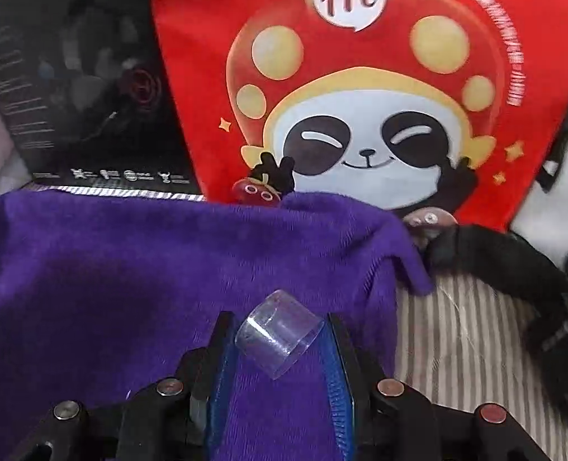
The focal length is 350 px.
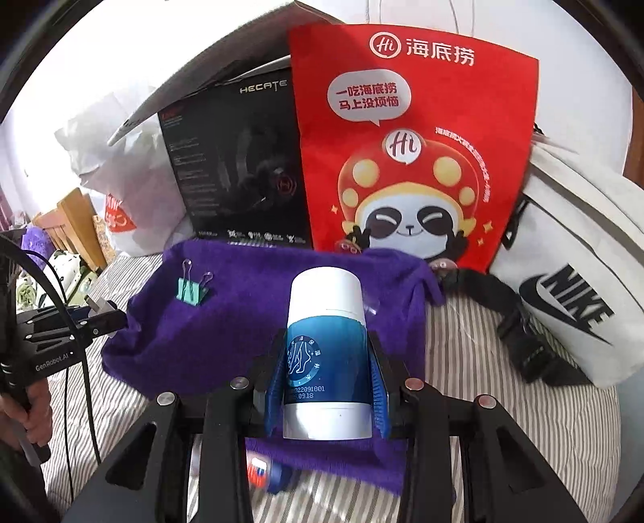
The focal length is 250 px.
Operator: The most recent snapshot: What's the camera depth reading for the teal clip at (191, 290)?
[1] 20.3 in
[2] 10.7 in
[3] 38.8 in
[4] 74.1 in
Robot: 2
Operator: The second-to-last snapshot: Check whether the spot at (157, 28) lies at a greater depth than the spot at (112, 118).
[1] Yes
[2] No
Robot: 2
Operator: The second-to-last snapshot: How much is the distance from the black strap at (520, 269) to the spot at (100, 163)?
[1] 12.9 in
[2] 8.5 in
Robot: 1
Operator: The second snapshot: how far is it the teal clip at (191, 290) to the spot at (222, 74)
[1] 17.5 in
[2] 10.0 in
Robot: 2
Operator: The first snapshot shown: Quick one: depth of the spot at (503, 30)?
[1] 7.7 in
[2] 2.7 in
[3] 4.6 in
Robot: 3
